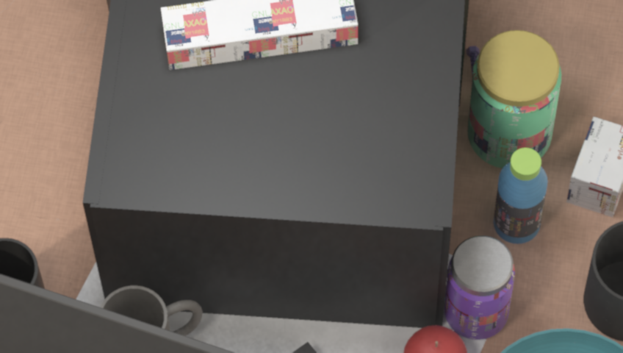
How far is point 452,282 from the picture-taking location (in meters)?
2.280

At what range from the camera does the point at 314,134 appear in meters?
2.209

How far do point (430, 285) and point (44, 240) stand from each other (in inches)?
16.71

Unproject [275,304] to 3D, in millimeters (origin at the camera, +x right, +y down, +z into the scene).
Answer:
(-37, 129, 2345)

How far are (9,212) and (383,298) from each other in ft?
1.367

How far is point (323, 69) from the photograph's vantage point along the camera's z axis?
2.242 m

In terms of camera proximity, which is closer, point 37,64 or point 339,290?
point 339,290

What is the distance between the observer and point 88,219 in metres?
2.211

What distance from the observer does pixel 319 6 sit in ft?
7.312

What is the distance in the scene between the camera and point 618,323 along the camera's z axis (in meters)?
2.326

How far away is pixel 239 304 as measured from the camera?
2354 mm

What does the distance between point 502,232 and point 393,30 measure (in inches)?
10.74

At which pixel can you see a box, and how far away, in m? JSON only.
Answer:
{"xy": [599, 169], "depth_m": 2.382}

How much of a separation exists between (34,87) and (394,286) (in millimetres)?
485

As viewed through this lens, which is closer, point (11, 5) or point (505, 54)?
point (505, 54)

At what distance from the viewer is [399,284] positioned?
2.279 m

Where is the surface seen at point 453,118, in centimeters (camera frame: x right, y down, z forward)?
(13.6, -5.5, 221.4)

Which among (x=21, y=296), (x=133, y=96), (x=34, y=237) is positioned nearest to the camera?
(x=21, y=296)
